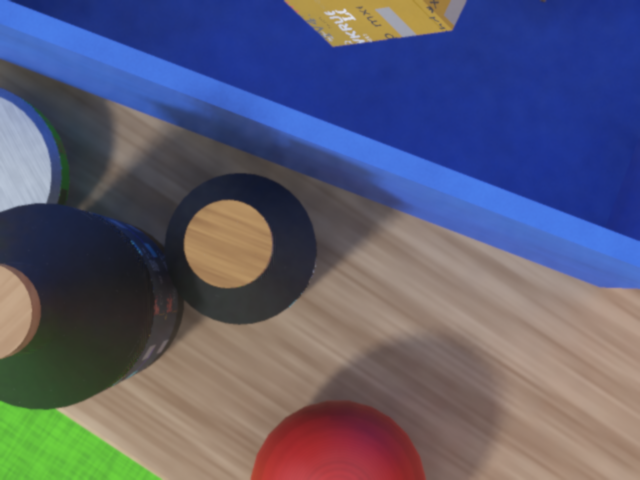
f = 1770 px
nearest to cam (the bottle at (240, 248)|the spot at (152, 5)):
The bottle at (240, 248).
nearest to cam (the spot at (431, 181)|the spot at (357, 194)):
The spot at (431, 181).
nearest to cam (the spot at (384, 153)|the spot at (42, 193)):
The spot at (384, 153).
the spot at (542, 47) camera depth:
83.4 cm.
